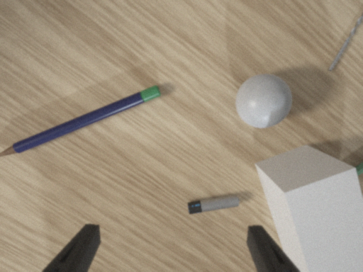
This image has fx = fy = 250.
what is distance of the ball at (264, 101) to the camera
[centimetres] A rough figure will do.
Estimated at 16 centimetres.
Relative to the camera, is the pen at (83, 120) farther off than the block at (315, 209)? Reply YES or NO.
YES
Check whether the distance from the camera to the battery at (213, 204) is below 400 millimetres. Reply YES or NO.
YES
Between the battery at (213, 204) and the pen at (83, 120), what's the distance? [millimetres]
Somewhere around 127 millimetres.
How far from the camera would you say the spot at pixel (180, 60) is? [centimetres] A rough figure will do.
It's roughly 19 centimetres from the lens.
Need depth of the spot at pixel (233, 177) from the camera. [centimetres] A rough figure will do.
It's about 22 centimetres away.
